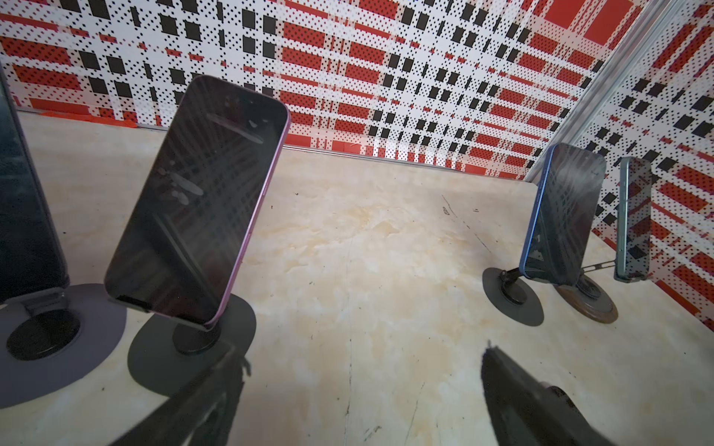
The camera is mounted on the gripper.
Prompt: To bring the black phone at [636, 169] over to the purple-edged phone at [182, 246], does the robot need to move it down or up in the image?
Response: down

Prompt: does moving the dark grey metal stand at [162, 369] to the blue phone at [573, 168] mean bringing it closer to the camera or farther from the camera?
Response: farther

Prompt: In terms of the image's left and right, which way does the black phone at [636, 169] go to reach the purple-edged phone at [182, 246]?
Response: left

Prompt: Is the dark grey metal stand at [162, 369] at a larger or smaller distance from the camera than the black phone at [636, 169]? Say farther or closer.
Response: closer

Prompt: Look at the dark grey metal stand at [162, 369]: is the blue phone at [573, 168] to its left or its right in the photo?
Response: right

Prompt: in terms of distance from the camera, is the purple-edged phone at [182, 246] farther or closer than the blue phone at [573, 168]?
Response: closer

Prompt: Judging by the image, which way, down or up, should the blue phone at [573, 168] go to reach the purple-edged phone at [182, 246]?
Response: down

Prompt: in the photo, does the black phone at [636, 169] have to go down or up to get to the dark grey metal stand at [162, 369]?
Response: down

